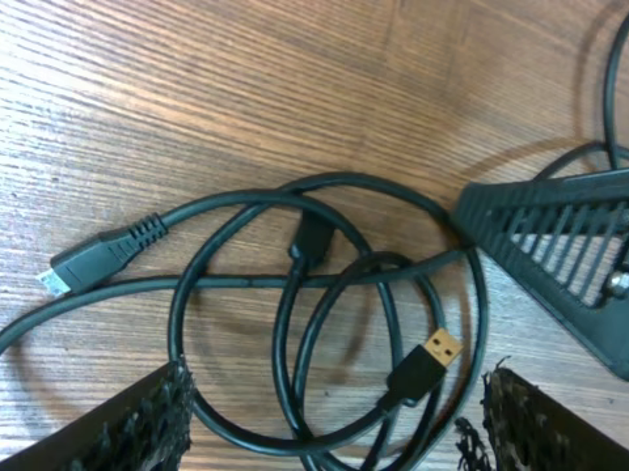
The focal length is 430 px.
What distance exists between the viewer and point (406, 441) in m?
0.219

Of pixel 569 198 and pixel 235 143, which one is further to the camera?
pixel 235 143

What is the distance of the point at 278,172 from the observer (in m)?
0.182

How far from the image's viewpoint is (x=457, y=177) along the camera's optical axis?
0.210m

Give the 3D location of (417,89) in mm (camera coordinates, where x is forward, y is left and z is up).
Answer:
(198, -49, 69)

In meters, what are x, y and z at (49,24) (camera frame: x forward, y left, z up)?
(0.152, 0.091, 0.073)

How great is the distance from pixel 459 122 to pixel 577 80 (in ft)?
0.277

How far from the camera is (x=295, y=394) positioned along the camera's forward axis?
0.600 ft

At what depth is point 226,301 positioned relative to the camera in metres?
0.182

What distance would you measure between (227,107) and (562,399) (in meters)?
0.257

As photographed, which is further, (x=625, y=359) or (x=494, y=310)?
(x=494, y=310)

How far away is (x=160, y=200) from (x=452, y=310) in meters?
0.150

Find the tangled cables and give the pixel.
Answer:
(311, 242)

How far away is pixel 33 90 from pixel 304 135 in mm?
98

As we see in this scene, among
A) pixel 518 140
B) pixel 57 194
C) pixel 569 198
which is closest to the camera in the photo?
pixel 569 198

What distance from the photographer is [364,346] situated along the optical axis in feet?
0.671

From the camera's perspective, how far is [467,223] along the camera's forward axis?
0.562 ft

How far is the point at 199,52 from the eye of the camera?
0.167 m
